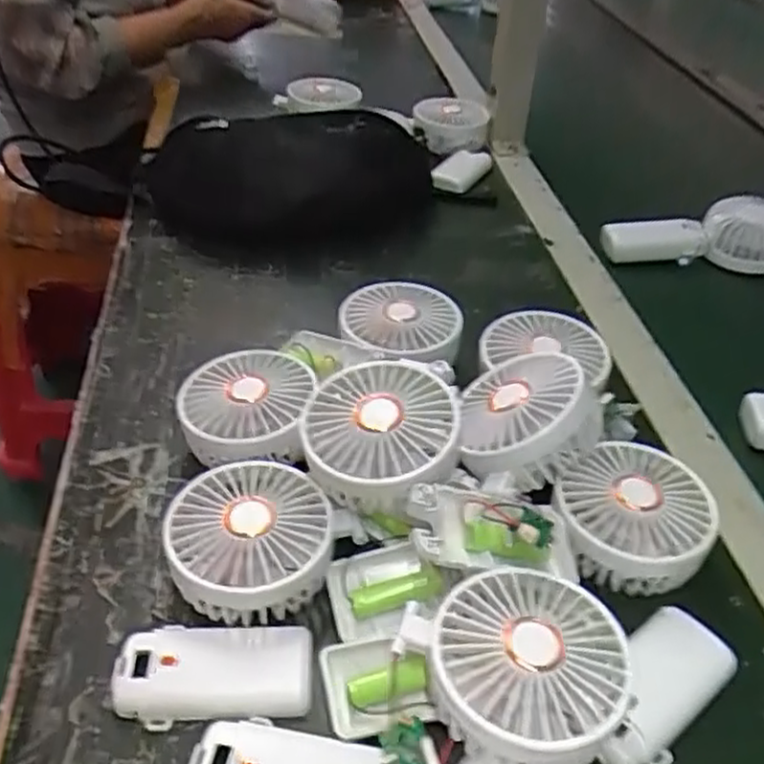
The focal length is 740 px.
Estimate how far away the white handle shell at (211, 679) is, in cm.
36.3
